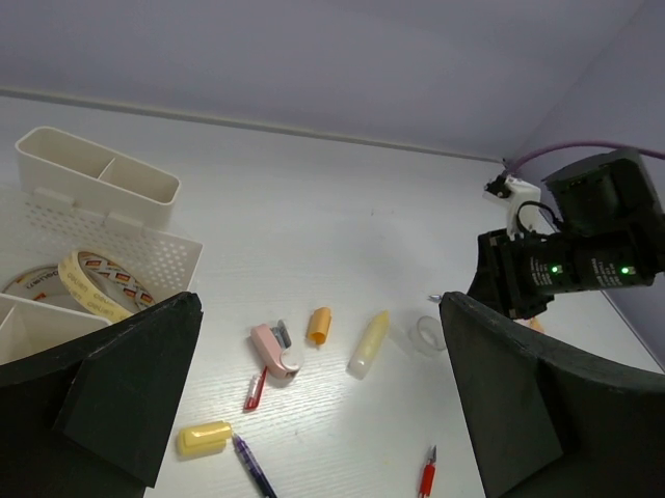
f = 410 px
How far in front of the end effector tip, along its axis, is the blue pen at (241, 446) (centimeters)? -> 1.6 centimeters
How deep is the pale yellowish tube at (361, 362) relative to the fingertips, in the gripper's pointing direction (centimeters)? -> 12.0 centimeters
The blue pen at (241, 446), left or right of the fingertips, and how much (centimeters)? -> left by 8.1 centimeters
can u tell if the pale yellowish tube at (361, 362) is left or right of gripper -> right
